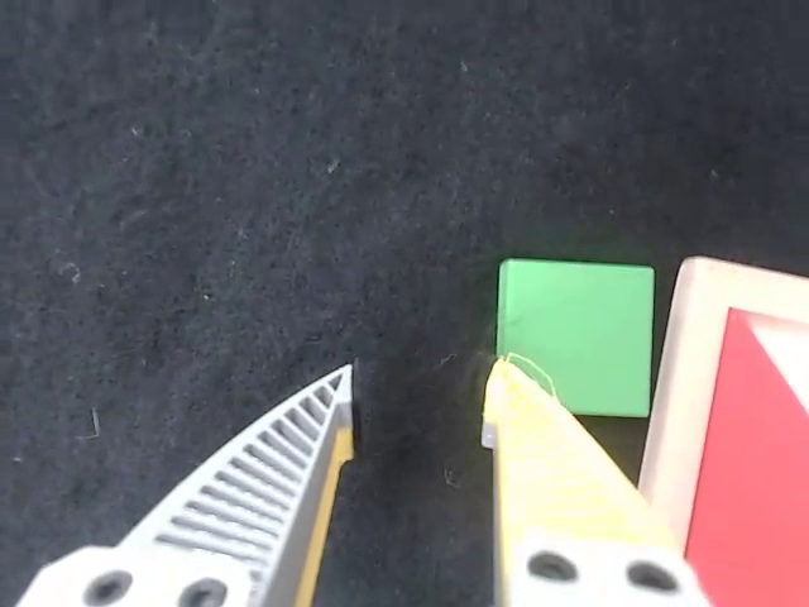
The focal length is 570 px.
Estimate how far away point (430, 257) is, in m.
0.139
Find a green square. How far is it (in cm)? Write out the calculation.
Pixel: (578, 335)
Edges: (495, 335), (651, 341)
Size in the image = √((651 - 495)² + (341 - 335)²) = 156 px
Real size ≈ 3.5 cm
Distance = focal length · real size / size in the image = 570 · 3.5 / 156 = 12.8 cm
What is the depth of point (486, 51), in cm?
14.1
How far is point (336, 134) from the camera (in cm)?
13.9
